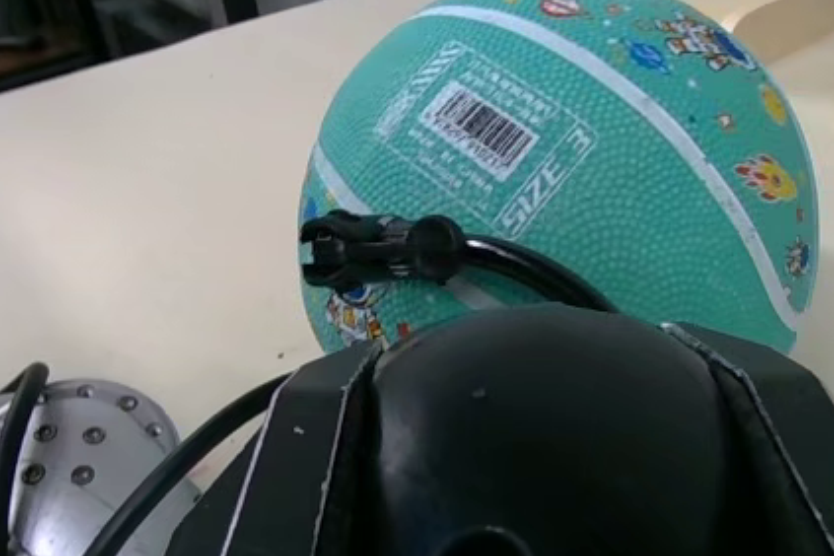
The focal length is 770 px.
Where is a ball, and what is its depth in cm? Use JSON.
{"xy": [578, 117], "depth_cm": 21.2}
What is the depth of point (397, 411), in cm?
7.1
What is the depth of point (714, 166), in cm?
21.7
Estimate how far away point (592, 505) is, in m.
0.063
